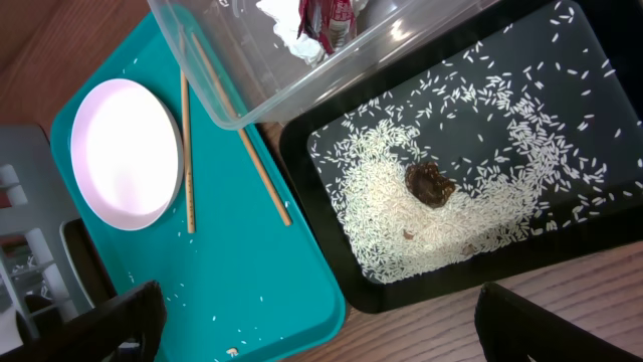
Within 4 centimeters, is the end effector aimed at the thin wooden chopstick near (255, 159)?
no
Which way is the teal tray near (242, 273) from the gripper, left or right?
left
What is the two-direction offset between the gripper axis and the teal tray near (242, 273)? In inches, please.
left by 3.5 inches, down by 7.2 inches
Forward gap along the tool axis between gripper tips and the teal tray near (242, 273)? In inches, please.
8.9 inches
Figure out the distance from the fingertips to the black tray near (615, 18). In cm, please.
29.0 centimeters
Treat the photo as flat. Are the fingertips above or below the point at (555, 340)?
above
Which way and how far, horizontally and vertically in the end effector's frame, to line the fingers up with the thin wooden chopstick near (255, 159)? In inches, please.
left by 2.7 inches, down by 2.2 inches
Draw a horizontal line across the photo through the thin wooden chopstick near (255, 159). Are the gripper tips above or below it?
below
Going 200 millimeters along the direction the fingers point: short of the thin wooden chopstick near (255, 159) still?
yes
